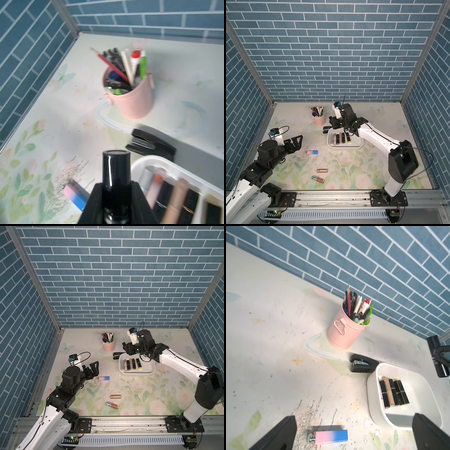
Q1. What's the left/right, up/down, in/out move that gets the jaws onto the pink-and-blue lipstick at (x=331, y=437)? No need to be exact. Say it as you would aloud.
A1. four centimetres to the left, then eighteen centimetres down, then nine centimetres forward

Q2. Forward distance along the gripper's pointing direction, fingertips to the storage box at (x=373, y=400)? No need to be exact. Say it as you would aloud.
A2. seventeen centimetres

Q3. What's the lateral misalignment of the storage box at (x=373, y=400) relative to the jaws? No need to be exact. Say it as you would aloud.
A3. five centimetres to the right

